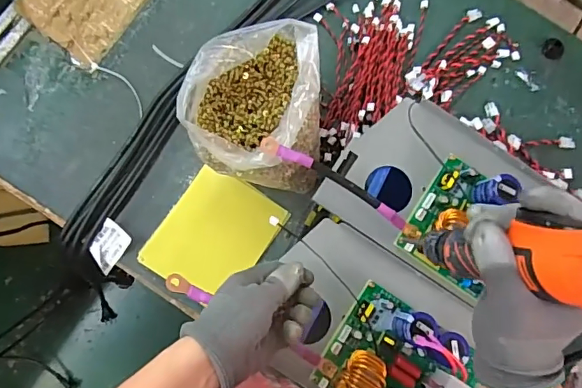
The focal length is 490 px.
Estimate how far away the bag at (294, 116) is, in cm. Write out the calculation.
Endpoints: (276, 20), (276, 189)
Real span ≈ 19.6 cm
Span in the image = 189 − 20 = 169 px
Distance = focal length × real span / span in the image = 490 × 19.6 / 169 = 56.8 cm
